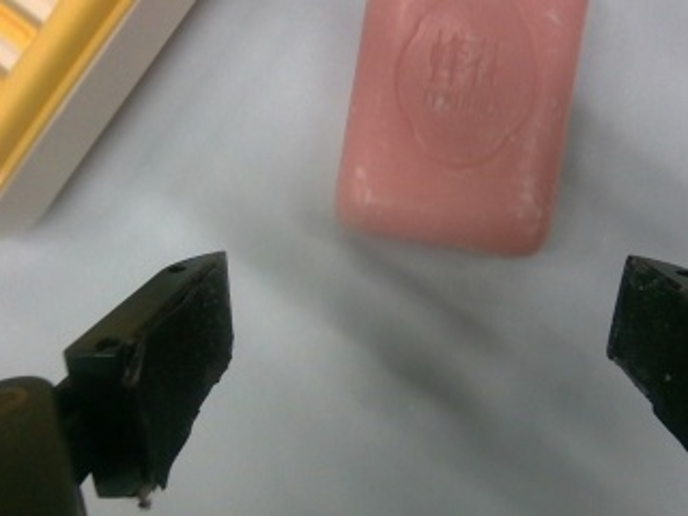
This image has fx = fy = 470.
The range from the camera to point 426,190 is 108 mm.
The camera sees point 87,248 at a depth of 146 mm.
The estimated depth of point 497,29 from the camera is 104 mm.
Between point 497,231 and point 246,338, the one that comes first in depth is point 497,231.
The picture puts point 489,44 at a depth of 104 mm.
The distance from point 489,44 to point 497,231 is 43 mm.
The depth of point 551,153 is 106 mm.
